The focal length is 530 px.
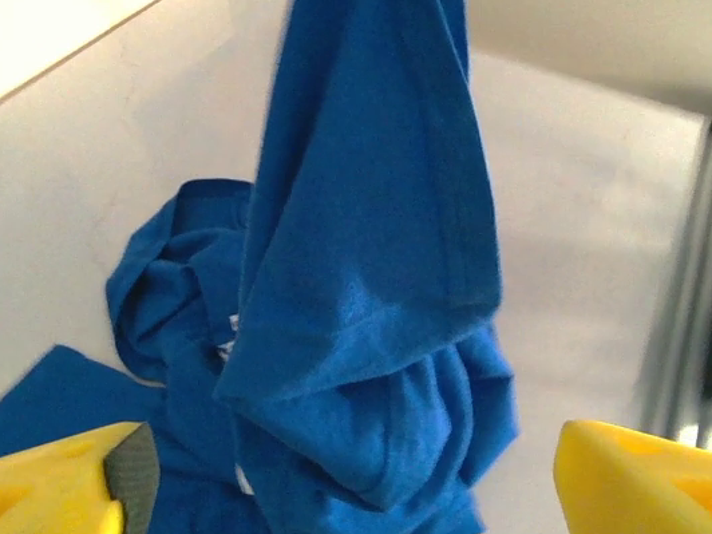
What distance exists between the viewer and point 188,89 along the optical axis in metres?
0.602

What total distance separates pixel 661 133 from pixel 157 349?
0.554m

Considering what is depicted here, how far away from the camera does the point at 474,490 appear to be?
35.4cm

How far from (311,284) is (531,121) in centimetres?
48.0

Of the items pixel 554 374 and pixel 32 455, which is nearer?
pixel 32 455

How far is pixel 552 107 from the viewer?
59.2 centimetres

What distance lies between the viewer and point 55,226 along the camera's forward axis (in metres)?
0.478

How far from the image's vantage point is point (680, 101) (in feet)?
2.141

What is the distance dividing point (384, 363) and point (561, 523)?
0.737ft

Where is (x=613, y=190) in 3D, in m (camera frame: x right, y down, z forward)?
(0.253, -0.075, 0.518)

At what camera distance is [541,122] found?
22.74 inches

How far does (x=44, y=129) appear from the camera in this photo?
0.557 metres

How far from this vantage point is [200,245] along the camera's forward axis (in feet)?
1.417

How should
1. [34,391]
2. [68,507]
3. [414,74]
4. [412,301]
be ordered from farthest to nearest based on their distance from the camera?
[34,391], [412,301], [414,74], [68,507]

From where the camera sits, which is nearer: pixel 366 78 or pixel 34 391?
pixel 366 78

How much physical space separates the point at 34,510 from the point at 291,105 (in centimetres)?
12.0

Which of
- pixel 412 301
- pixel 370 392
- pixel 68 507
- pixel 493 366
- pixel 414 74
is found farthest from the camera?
pixel 493 366

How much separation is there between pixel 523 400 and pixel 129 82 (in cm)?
54.8

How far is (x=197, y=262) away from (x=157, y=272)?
0.036m

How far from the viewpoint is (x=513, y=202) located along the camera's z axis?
1.658 ft

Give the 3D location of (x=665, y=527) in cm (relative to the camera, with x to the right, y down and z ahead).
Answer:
(3.8, 3.2, 6.5)

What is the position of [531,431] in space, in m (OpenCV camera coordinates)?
(0.125, 0.117, 0.378)
